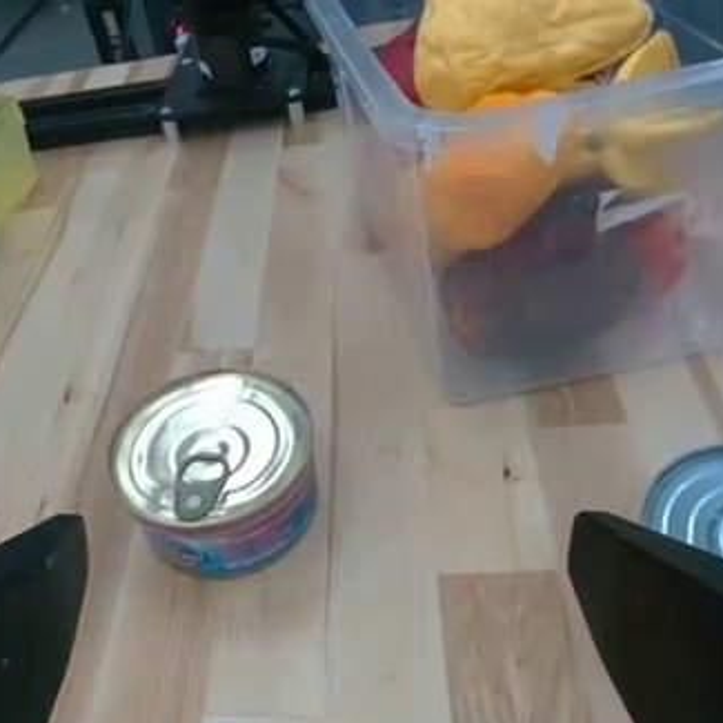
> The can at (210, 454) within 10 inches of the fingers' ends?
yes
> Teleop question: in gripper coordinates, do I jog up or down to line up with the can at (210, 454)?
down
